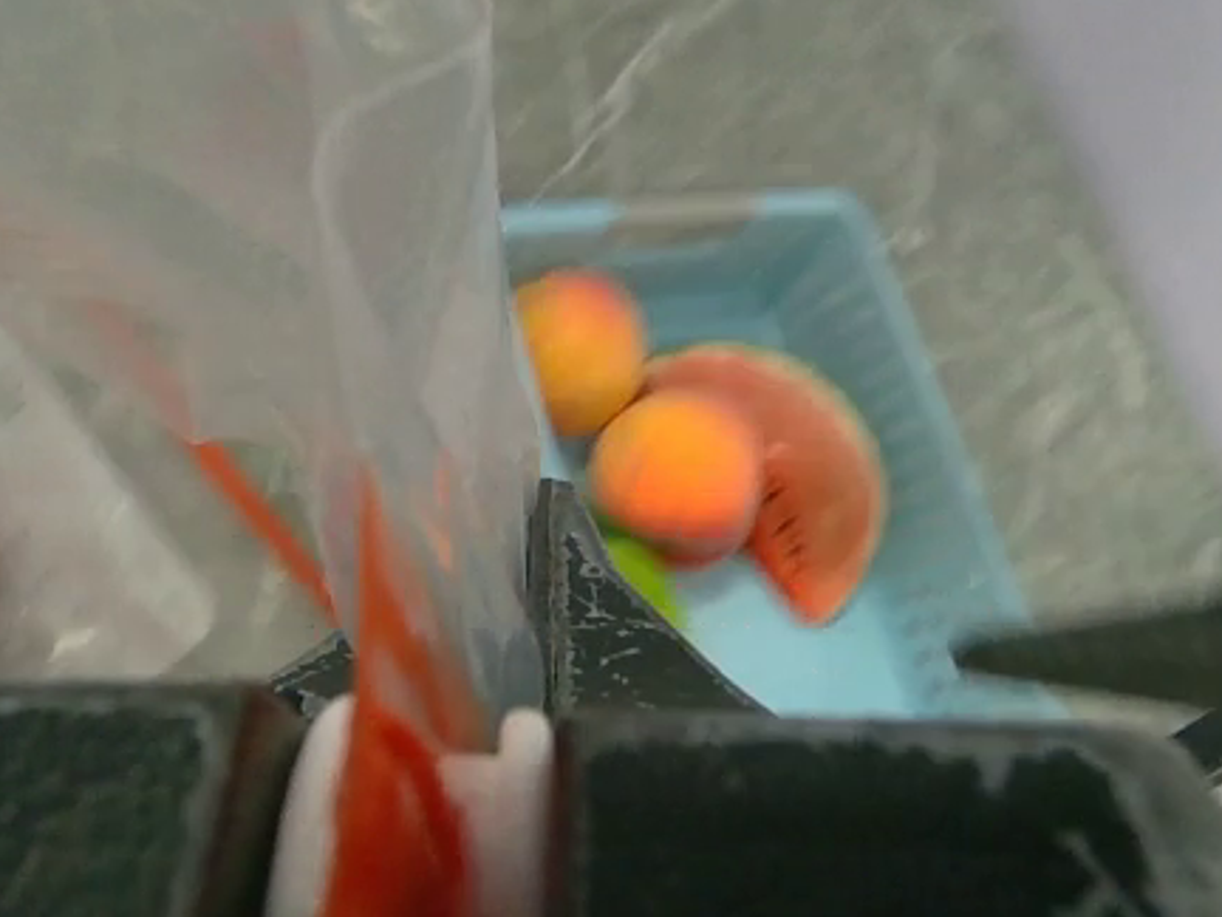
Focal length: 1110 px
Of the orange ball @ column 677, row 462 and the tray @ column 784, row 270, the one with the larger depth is the tray.
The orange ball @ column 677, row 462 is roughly 7 cm across.
